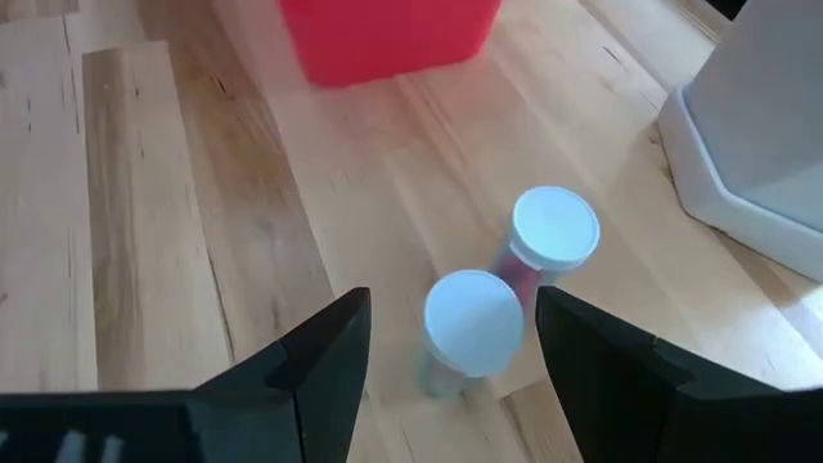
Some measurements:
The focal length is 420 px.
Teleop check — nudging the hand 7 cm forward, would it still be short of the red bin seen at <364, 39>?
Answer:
Yes
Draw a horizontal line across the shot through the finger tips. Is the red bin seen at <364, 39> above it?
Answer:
Yes
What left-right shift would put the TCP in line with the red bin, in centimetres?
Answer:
Left 3.9 cm
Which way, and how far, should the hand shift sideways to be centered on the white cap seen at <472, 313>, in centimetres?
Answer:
Right 0.3 cm
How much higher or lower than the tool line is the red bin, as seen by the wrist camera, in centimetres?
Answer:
Up 7.3 cm
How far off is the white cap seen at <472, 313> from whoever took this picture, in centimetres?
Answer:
10.7 cm
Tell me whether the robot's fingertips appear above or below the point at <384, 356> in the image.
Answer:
Above
